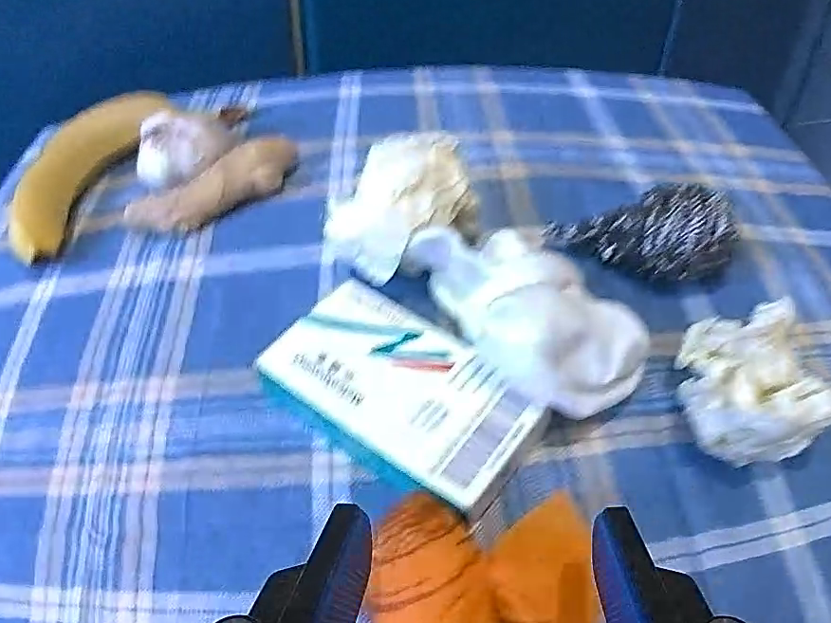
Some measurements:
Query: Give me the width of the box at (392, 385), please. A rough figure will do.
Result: Looks like 5 cm.
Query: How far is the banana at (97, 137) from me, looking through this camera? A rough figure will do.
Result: About 27 cm from the camera.
